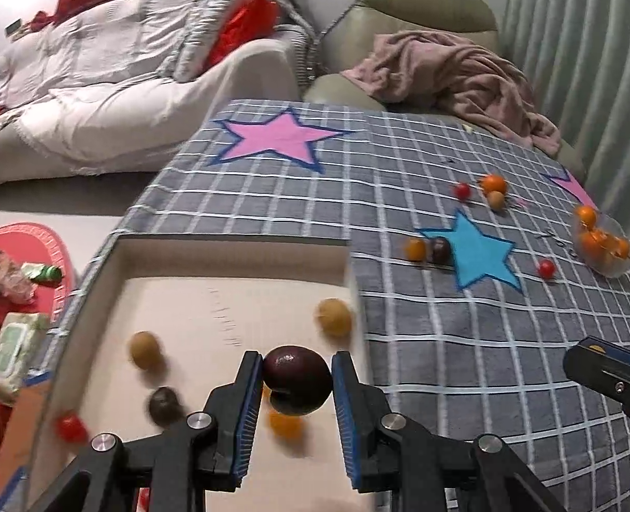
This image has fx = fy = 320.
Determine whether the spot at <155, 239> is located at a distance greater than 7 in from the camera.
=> Yes
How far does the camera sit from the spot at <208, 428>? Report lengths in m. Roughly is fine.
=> About 0.07 m
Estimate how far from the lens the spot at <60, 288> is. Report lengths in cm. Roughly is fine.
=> About 47 cm
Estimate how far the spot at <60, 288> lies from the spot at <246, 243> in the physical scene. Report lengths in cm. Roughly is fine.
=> About 48 cm
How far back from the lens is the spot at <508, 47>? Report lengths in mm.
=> About 1170 mm
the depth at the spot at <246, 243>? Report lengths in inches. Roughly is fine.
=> About 10 in
